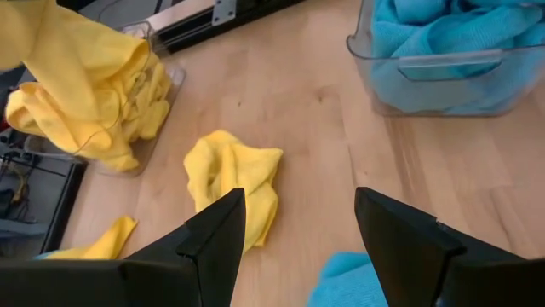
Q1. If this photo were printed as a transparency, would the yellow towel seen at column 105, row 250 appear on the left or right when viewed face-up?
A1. left

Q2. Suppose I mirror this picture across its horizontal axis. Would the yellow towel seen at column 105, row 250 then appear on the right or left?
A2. left

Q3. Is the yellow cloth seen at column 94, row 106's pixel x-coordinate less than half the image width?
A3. yes

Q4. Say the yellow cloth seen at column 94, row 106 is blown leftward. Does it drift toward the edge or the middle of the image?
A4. the edge

